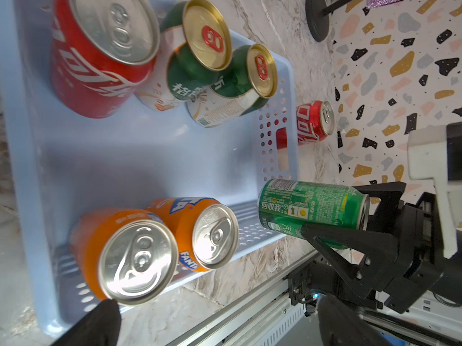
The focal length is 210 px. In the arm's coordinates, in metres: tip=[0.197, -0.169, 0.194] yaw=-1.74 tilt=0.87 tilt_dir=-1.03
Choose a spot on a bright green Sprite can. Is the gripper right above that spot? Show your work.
Bright green Sprite can: at (310, 207)
Where the gripper would land: (155, 271)
Error right in the picture ≈ 0.150 m
Error up in the picture ≈ 0.041 m
Picture right, in the arm's axes = (cos(yaw), sin(yaw)) = (cos(-1.74), sin(-1.74)) = (-0.168, -0.986)
Picture up, in the arm's axes = (-sin(yaw), cos(yaw)) = (0.986, -0.168)
Move = error right × picture right + error up × picture up = 0.150 × (-0.168, -0.986) + 0.041 × (0.986, -0.168) = (0.015, -0.155) m
New position = tip + move = (0.197, -0.169) + (0.015, -0.155) = (0.212, -0.324) m
Length of the move = √(0.015² + (-0.155)²) = 0.156 m
Lined up (within 0.02 m)? 0.156 ≥ 0.02, so no
